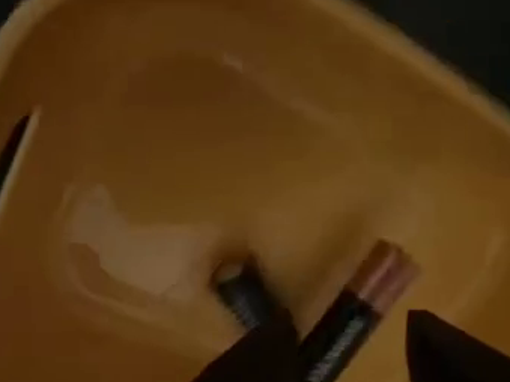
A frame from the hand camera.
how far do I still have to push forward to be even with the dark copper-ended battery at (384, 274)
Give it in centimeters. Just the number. 2.3
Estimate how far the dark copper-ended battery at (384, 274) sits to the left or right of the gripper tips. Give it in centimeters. 1.2 right
